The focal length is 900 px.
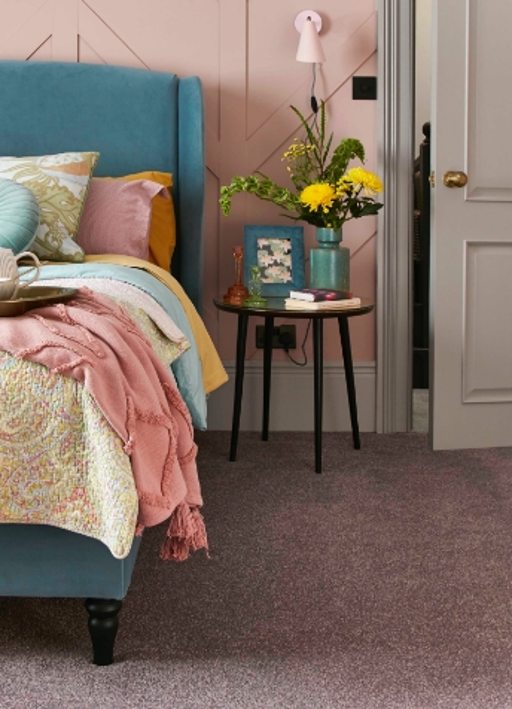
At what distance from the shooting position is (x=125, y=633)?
1738 millimetres

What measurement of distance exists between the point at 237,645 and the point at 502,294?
211 centimetres

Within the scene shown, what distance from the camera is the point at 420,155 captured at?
215 inches

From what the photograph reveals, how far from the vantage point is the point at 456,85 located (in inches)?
130

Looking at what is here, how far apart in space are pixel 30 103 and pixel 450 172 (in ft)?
5.16

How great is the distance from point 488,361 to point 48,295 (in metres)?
2.09

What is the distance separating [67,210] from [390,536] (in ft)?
4.75

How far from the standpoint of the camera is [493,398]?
342cm

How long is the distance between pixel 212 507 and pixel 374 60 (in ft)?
6.33

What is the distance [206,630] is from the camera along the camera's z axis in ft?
5.76

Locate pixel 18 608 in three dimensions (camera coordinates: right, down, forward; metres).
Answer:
(-0.49, 0.52, 1.83)

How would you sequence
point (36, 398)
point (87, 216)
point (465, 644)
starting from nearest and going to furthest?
point (36, 398), point (465, 644), point (87, 216)

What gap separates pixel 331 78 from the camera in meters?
3.55

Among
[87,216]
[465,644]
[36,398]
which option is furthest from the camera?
[87,216]

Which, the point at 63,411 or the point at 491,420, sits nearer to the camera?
the point at 63,411

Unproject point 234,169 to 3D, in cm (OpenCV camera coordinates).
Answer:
(-9, -73, 358)

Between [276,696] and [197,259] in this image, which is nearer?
[276,696]

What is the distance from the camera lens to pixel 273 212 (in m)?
3.58

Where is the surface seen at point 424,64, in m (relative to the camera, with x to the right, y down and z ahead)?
(1.07, -1.84, 5.79)

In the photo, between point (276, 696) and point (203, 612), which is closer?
point (276, 696)

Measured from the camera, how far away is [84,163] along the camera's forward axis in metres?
3.10

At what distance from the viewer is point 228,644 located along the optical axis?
1.70 metres

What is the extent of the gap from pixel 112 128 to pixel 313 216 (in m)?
0.83
